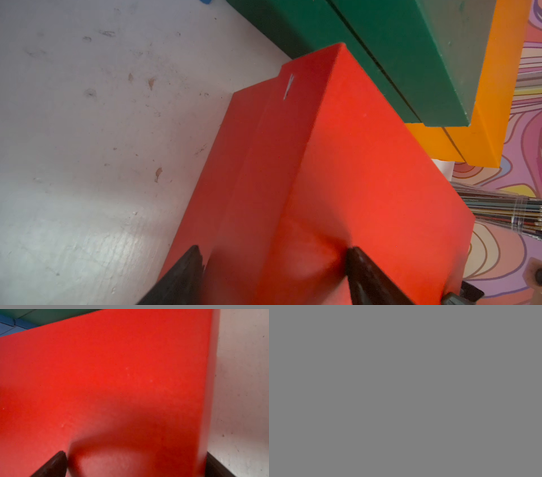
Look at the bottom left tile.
(1) What depth does the camera see the red lid at (103, 365) at? I need it in centimetres. Roughly is fine.
Solution: It's about 9 centimetres away.
(2) For this image, determine the depth of the spot at pixel (161, 467). I need it in centimetres. Roughly is fine.
Solution: 7 centimetres.
(3) How far back from the lens is the spot at pixel (257, 413)? I need it in centimetres. Roughly is fine.
Solution: It's 13 centimetres away.
(4) I'd like the distance from the camera to the spot at pixel (197, 318). I need it in centimetres. Roughly is fine.
Solution: 6 centimetres, roughly.
(5) Could you estimate how far the spot at pixel (240, 410) is from the camera? I need it in centimetres. Roughly is fine.
Solution: Around 14 centimetres.
(6) Give me the range from the camera to the spot at pixel (242, 403). I need it in centimetres. Roughly is fine.
Solution: That's 14 centimetres.
(7) Is the camera more than 10 centimetres away from the spot at pixel (115, 395)?
Solution: nope
